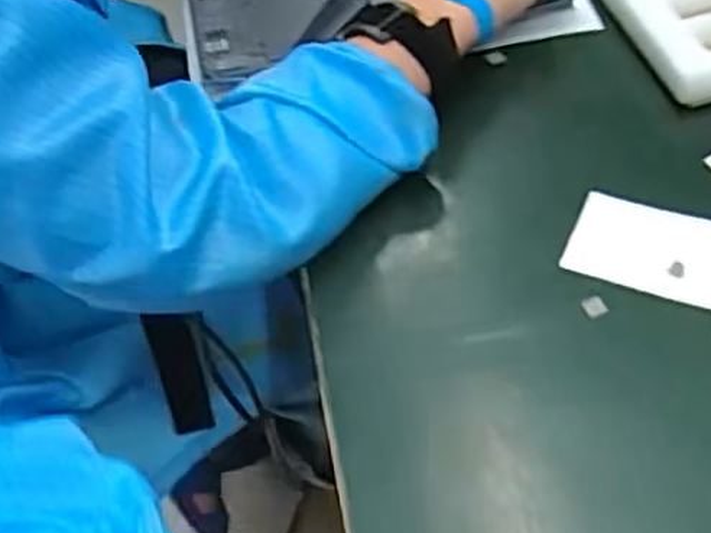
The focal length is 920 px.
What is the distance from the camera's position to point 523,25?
605mm

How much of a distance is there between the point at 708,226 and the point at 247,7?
35.2cm

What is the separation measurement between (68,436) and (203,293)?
5.66 inches

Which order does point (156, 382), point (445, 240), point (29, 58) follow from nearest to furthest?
point (29, 58) < point (445, 240) < point (156, 382)

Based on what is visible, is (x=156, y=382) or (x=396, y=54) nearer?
(x=396, y=54)

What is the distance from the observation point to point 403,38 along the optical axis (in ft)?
1.80

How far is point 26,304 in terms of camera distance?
0.65 m

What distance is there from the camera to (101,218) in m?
0.44

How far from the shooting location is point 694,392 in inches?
17.02

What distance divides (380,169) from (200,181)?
106 mm

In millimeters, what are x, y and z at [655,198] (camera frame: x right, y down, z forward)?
(172, -39, 512)

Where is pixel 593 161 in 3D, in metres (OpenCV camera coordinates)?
(0.144, -0.063, 0.540)

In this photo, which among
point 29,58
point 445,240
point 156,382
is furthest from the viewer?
point 156,382

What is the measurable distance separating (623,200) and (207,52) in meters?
0.30

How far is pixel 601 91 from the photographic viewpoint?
0.57 m

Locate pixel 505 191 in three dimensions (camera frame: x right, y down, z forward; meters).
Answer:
(0.090, -0.045, 0.537)

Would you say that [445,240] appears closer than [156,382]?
Yes

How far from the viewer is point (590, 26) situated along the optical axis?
0.60 m

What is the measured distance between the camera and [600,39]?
0.60 meters

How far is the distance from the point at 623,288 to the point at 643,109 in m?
0.14

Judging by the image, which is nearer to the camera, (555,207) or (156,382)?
(555,207)

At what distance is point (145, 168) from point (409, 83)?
0.506 feet

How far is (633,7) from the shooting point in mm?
579
